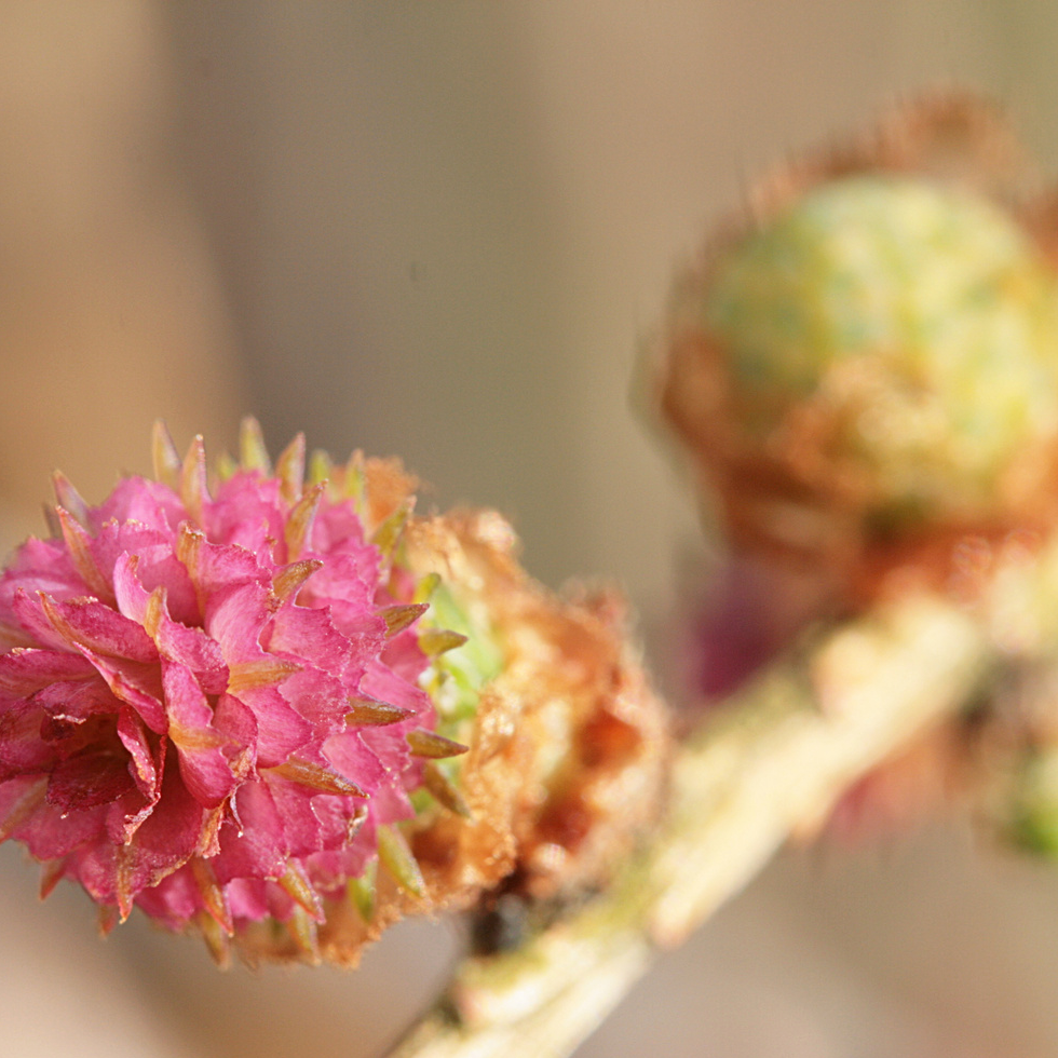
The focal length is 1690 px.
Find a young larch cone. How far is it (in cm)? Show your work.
Location: (227, 705)
Edges: (1, 573), (511, 863)
Span in pixels = sqrt((511 - 1)^2 + (863 - 573)^2) = 587 px
Actual span ≈ 1.2 cm
Depth = focal length * actual span / span in pixels = 1690 * 1.2 / 587 = 3.5 cm
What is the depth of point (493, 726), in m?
0.041
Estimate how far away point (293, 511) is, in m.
0.036
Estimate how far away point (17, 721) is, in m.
0.034
